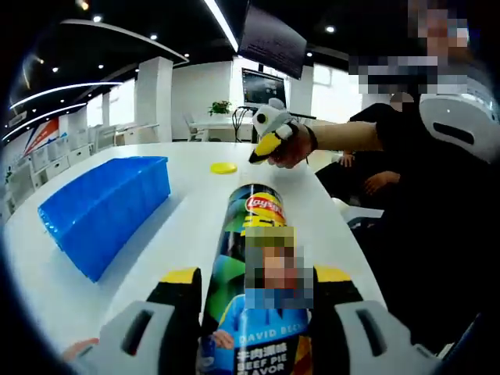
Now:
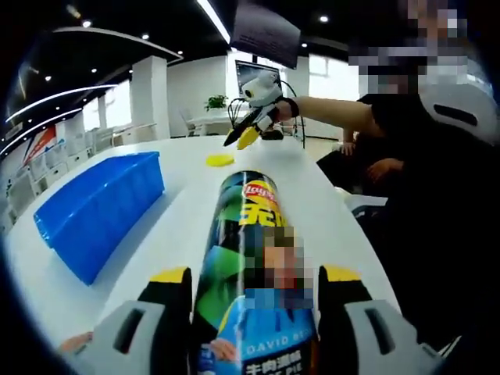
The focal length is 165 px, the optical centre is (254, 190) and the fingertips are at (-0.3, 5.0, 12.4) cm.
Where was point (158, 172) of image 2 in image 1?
[165, 177]
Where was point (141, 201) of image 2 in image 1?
[148, 204]
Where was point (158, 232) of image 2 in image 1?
[163, 235]
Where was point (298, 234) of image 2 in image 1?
[298, 245]
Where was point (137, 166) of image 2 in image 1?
[145, 170]
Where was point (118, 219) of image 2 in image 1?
[125, 221]
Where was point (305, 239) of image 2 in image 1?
[304, 249]
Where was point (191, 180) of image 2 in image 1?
[196, 187]
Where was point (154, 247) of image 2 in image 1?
[160, 250]
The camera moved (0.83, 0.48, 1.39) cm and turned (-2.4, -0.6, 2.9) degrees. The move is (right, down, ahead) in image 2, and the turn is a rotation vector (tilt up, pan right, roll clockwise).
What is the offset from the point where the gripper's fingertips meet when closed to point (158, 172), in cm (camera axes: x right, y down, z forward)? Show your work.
Match in image 1: (165, 177)
Lens distortion: too large to triangulate
Depth by eye ≈ 24.8 cm
Right of the camera ≈ -16.7 cm
Down from the camera ≈ -3.1 cm
From the fingertips = (right, down, depth) - fingertips = (-16.7, -3.1, 24.8) - (-0.3, 5.0, 12.4) = (-16.4, -8.1, 12.4) cm
Is that point where the fingertips would close? no
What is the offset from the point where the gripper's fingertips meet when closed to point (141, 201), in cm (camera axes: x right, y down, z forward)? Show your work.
Match in image 1: (148, 204)
Lens distortion: too large to triangulate
Depth by eye ≈ 20.6 cm
Right of the camera ≈ -17.1 cm
Down from the camera ≈ 1.6 cm
From the fingertips = (right, down, depth) - fingertips = (-17.1, 1.6, 20.6) - (-0.3, 5.0, 12.4) = (-16.8, -3.4, 8.2) cm
Is that point where the fingertips would close? no
